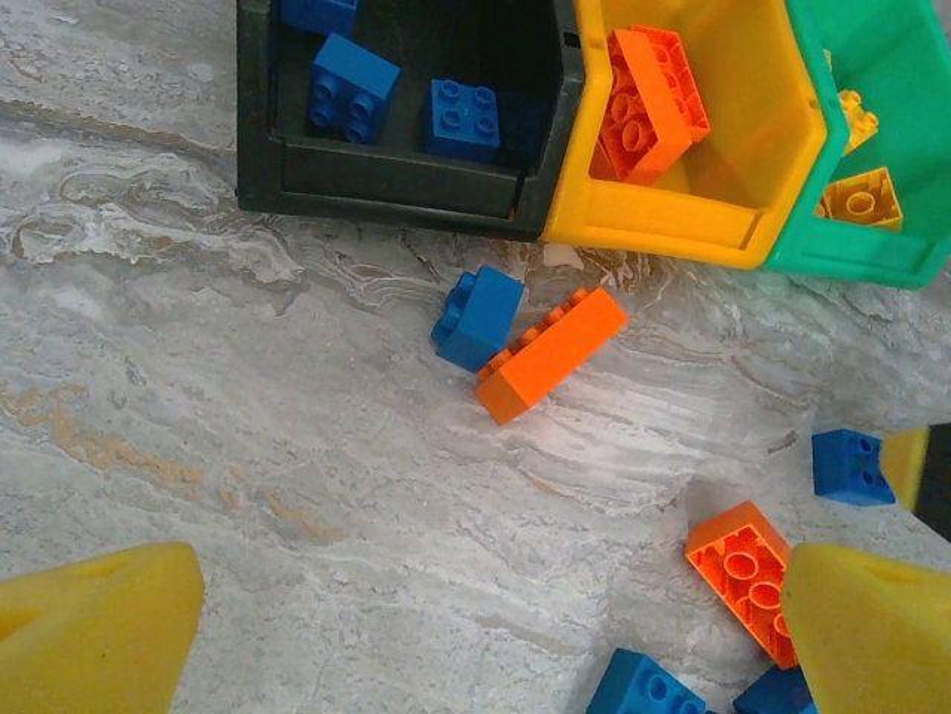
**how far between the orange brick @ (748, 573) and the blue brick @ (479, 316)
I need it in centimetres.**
15.4 cm

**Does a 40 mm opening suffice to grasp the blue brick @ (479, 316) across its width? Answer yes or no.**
Yes

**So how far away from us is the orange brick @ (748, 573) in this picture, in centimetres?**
24.0 cm

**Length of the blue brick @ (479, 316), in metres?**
0.042 m

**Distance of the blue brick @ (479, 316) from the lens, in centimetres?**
22.3 cm

